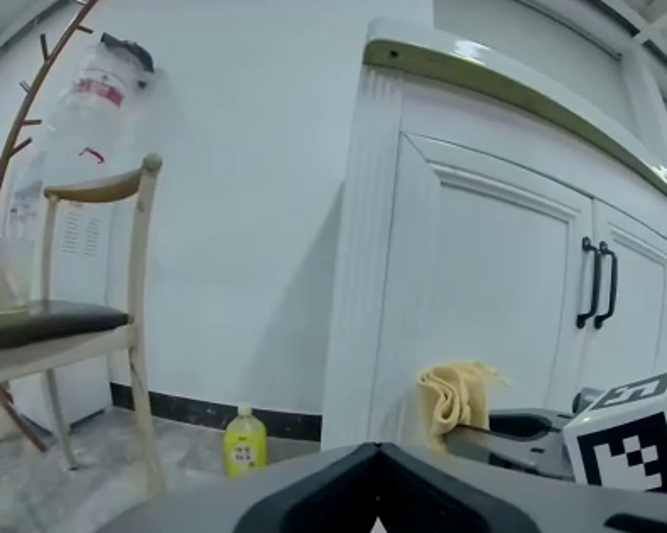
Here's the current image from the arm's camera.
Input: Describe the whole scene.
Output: A wide-angle view from low down shows a room with pale walls, a grey floor and a white cabinet with two doors on the right. A gripper with a black and white patterned marker beside it holds a folded yellow cloth against the cabinet. On the left are a wooden chair, part of a coat stand and a large clear plastic bottle, and a bottle of yellow liquid stands on the floor by the wall.
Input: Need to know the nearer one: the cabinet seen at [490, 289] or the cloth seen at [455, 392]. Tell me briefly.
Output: The cloth is closest.
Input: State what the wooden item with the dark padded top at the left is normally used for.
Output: Sitting on
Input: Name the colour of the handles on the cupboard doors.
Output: Black
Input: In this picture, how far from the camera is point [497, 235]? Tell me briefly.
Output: It's about 0.254 m away.
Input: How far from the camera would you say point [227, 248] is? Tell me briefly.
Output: That's 0.767 m.
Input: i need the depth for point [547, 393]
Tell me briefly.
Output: I'd say 0.232 m.
